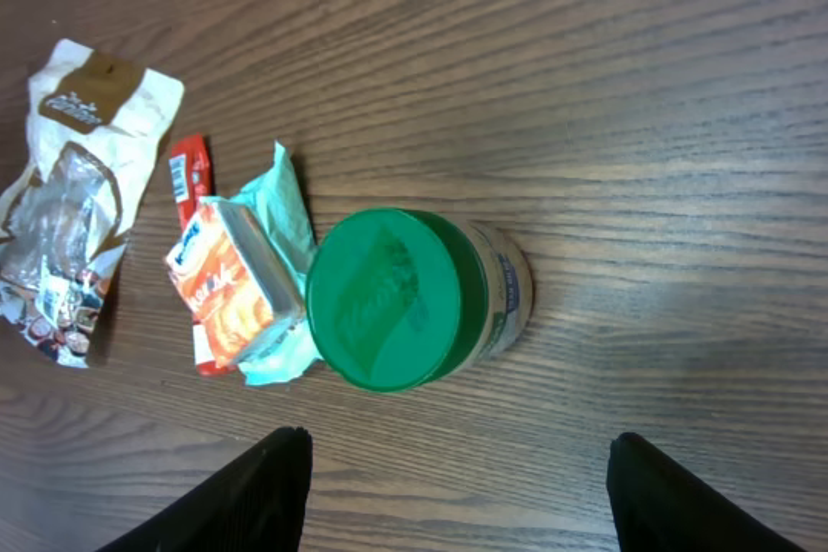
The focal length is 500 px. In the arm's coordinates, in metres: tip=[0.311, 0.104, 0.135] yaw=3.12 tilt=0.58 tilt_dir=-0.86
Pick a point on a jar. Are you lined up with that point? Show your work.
Jar: at (420, 289)
Going straight down, the gripper lands at: (588, 348)
Gap right in the image: about -0.042 m
Gap up in the image: about 0.029 m
Image right, in the arm's axes = (cos(yaw), sin(yaw)) = (cos(3.12), sin(3.12)) = (-1.000, 0.022)
Image up, in the arm's axes = (-sin(yaw), cos(yaw)) = (-0.022, -1.000)
Move = gap right * image right + gap up * image up = -0.042 * (-1.000, 0.022) + 0.029 * (-0.022, -1.000) = (0.041, -0.030) m
New position = tip + move = (0.311, 0.104) + (0.041, -0.030) = (0.352, 0.074) m
Distance to move = sqrt(0.041^2 + (-0.030)^2) = 0.051 m
Lined up (within 0.02 m)? 0.051 >= 0.02, so no
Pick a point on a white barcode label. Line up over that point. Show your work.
White barcode label: at (178, 161)
Going straight down, the gripper lands at: (588, 348)
Gap right in the image: about -0.270 m
Gap up in the image: about 0.107 m
Image right, in the arm's axes = (cos(yaw), sin(yaw)) = (cos(3.12), sin(3.12)) = (-1.000, 0.022)
Image up, in the arm's axes = (-sin(yaw), cos(yaw)) = (-0.022, -1.000)
Move = gap right * image right + gap up * image up = -0.270 * (-1.000, 0.022) + 0.107 * (-0.022, -1.000) = (0.268, -0.113) m
New position = tip + move = (0.311, 0.104) + (0.268, -0.113) = (0.579, -0.009) m
Distance to move = sqrt(0.268^2 + (-0.113)^2) = 0.291 m
Lined up before the move (within 0.02 m)? 0.291 >= 0.02, so no
